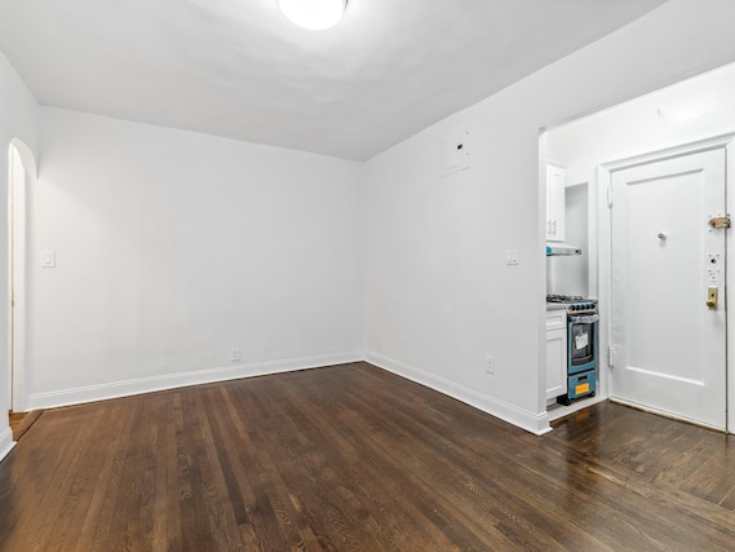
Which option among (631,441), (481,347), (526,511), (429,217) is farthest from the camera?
(429,217)

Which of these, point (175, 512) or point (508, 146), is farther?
point (508, 146)

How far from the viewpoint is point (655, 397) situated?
3041 millimetres

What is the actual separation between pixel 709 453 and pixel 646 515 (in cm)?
106

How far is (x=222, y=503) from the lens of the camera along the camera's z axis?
6.31ft

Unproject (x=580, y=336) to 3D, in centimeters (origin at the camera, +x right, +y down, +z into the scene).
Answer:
(195, 55, 327)

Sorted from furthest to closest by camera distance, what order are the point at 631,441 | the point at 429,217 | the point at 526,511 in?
the point at 429,217 > the point at 631,441 > the point at 526,511

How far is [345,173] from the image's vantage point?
15.8ft

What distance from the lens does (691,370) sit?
2832 millimetres

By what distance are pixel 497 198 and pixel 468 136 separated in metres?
0.69

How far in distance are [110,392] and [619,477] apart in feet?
13.6

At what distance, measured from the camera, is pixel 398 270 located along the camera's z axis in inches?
168

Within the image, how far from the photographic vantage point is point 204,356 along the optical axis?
157 inches

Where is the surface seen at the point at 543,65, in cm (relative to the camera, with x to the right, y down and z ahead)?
(125, -149, 255)

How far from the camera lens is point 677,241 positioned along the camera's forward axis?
2925 millimetres

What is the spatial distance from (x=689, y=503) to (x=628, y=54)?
248 centimetres

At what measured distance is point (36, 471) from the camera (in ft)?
7.46

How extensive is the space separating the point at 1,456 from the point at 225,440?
1.32m

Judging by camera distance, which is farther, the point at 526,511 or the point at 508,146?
the point at 508,146

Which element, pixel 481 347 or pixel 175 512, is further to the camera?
pixel 481 347

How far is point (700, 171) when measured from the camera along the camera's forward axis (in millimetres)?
2767

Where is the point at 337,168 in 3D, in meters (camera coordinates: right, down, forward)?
(-0.38, -1.39, 4.77)

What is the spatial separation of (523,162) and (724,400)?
2324mm
